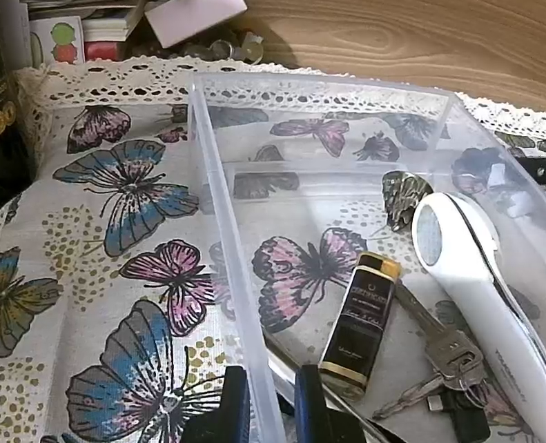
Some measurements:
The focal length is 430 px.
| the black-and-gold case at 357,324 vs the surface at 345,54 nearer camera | black-and-gold case at 357,324 |
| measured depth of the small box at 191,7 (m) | 0.288 |
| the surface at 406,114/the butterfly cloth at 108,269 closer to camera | butterfly cloth at 108,269 |
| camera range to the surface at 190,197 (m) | 0.244 |
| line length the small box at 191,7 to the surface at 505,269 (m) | 0.277 |
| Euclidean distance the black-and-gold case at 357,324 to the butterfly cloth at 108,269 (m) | 0.123 |
